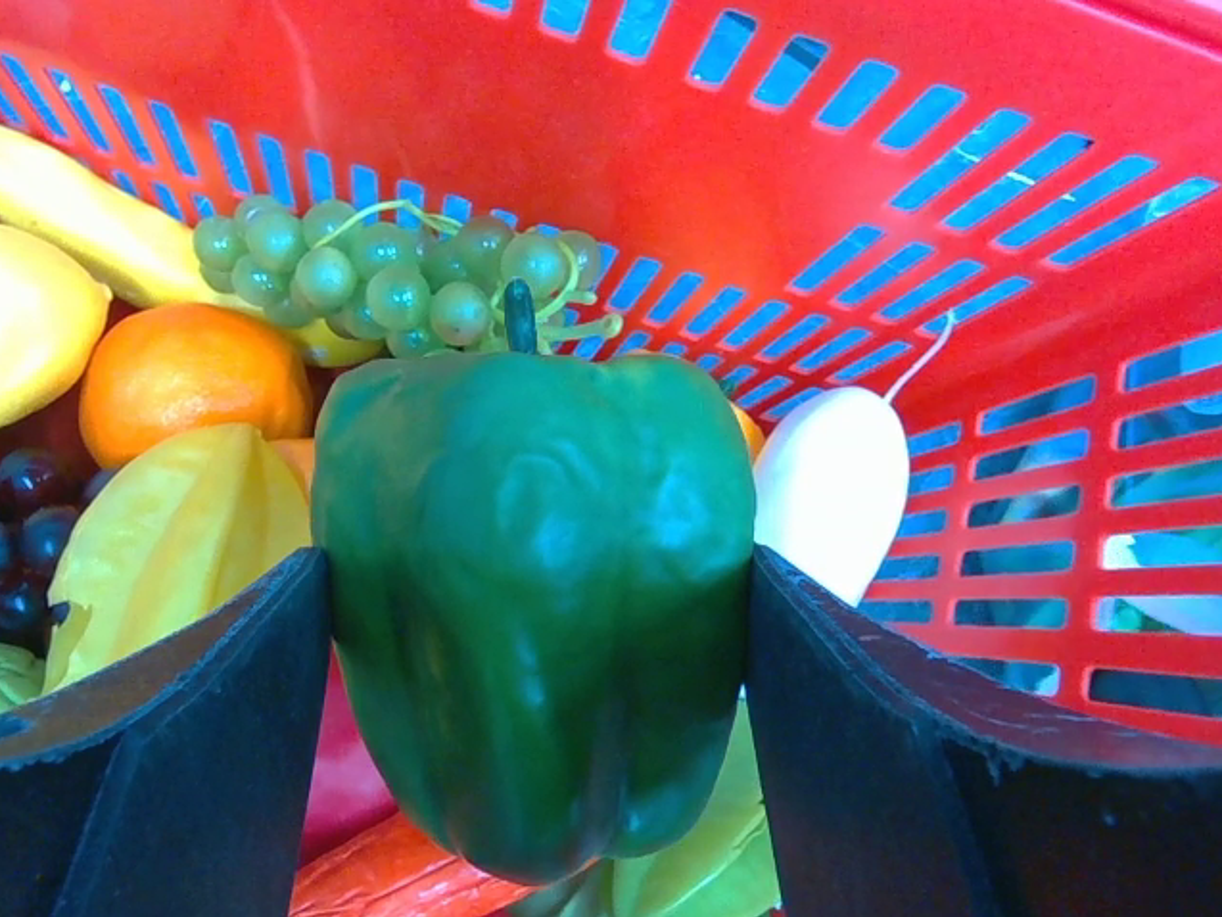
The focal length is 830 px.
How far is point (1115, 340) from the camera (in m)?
0.217
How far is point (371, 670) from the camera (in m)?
0.134
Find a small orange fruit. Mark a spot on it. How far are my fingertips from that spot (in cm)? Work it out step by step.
Where the fingertips would meet: at (537, 567), depth: about 14.9 cm
Small orange fruit: at (192, 369), depth: about 25.8 cm
Ahead = object depth - fingertip depth = 25.8 - 14.9 = 10.9 cm
Right of the fingertips: about -10.9 cm
Down from the fingertips: about -4.8 cm
Distance = sqrt(ahead^2 + right^2 + down^2) = sqrt(10.9^2 + (-10.9)^2 + (-4.8)^2) = 16.1 cm
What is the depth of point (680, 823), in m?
0.143
